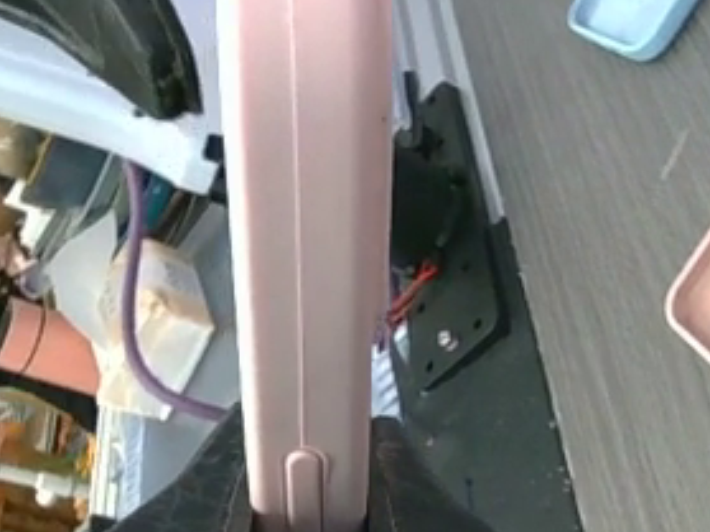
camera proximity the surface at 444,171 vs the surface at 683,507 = the surface at 683,507
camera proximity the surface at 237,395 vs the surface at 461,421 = the surface at 461,421
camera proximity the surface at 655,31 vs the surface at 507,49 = the surface at 655,31
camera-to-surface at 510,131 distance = 22.1 in
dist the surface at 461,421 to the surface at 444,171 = 5.7 in
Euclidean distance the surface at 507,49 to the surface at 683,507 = 12.4 in
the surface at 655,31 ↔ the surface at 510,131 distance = 4.6 in
